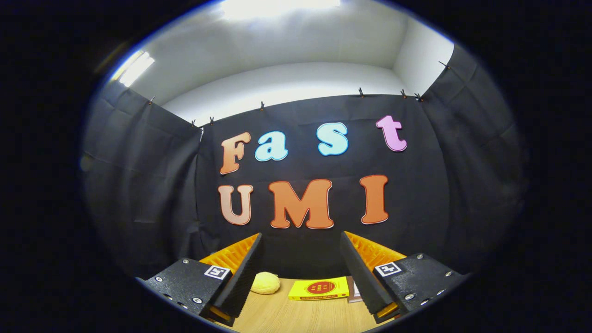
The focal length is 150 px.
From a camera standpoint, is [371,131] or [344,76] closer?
[371,131]

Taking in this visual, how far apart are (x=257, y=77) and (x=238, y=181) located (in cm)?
150.9

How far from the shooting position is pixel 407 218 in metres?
0.67

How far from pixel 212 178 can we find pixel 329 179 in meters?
0.87

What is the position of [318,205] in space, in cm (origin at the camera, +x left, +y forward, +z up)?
(-9.8, 80.6, -20.7)

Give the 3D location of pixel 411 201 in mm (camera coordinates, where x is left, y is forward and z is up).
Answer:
(-638, 689, -191)

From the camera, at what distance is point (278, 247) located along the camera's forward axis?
0.79 m

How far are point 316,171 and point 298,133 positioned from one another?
316 millimetres

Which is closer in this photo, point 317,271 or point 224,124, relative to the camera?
point 317,271

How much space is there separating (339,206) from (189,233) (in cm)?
114.0

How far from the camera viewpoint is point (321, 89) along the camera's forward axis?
1.25m

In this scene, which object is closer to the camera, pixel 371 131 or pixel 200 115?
pixel 371 131

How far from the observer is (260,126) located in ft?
3.44

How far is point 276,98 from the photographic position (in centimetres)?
129.7

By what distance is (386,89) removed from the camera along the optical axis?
1.14m

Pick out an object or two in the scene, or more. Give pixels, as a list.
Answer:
- flat yellow box (319, 289)
- wooden table (296, 316)

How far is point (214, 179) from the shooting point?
3.394 feet

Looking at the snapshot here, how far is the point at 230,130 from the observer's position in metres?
1.12
